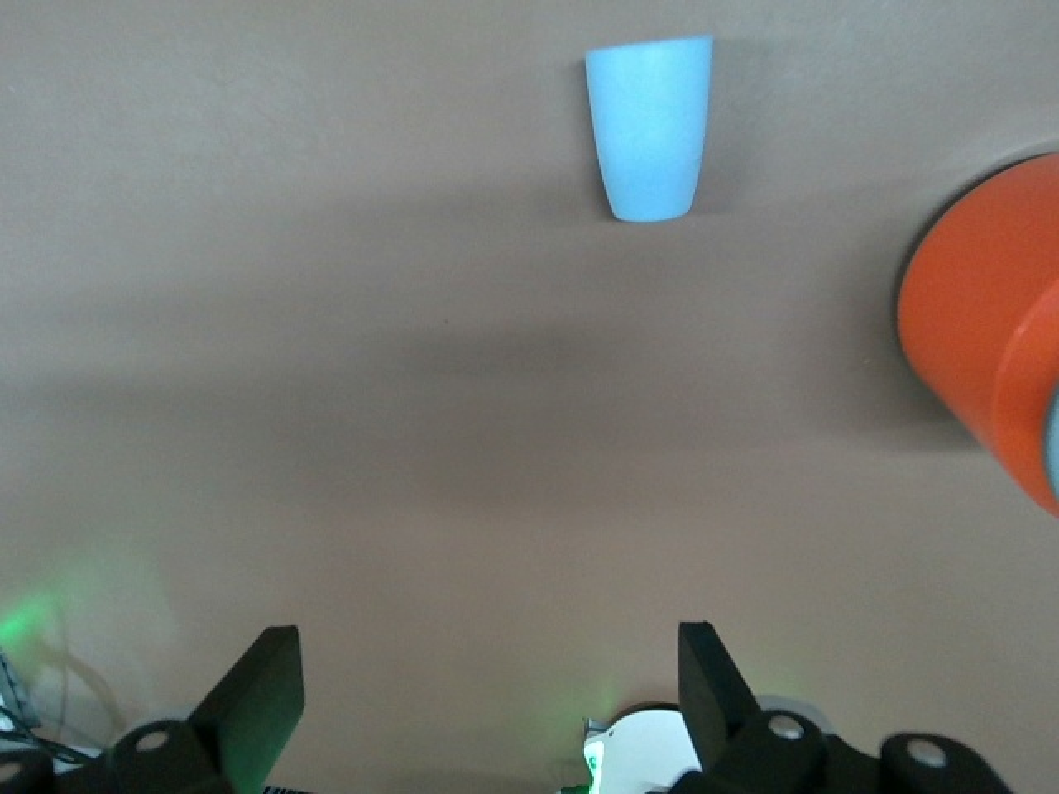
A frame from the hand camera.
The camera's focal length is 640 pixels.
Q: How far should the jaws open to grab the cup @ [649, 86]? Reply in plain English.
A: 7.0 centimetres or so.
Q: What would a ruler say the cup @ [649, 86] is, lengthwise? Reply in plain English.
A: I'd guess 10.5 centimetres.
